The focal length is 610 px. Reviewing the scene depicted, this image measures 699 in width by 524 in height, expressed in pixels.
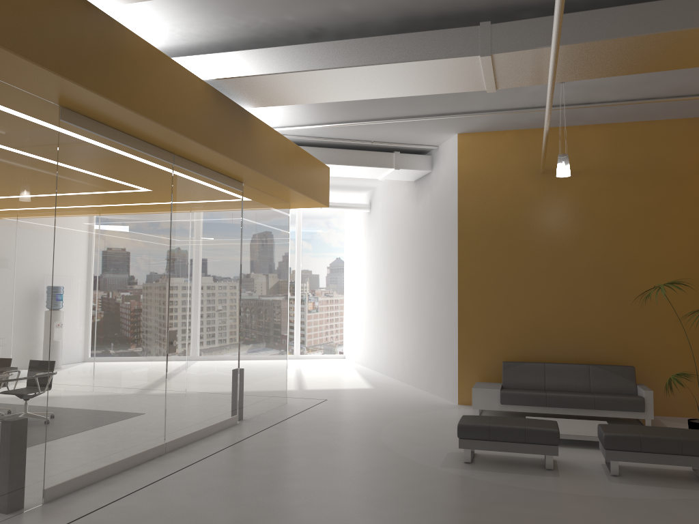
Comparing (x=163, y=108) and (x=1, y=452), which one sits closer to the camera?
(x=1, y=452)

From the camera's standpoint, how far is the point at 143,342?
6.20m

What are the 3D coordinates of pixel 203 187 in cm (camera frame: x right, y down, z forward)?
(-178, -91, 738)

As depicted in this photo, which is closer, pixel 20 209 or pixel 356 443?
pixel 20 209

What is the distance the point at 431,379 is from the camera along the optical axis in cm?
1106

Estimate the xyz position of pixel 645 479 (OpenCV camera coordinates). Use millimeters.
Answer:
(2814, 2068, 5758)

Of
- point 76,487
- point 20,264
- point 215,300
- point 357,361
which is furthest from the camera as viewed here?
point 357,361

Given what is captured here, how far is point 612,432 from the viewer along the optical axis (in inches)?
233

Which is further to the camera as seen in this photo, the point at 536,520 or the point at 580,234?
the point at 580,234

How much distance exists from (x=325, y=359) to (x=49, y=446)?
1272cm

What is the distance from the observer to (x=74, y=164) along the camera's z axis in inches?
208

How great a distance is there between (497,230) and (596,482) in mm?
4968

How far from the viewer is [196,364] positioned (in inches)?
283

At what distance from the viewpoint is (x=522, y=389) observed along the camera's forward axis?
9115 millimetres

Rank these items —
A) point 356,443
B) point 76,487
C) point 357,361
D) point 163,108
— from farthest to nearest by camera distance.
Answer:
point 357,361 > point 356,443 > point 163,108 > point 76,487

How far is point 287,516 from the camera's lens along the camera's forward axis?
4.66m

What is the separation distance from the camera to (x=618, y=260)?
30.7ft

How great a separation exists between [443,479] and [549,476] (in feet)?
3.43

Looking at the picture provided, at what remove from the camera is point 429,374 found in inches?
438

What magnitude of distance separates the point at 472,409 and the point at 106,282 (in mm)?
5496

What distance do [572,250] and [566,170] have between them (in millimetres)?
2321

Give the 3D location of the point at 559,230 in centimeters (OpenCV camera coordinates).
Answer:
(333, -49, 961)

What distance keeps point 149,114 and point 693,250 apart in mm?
7912
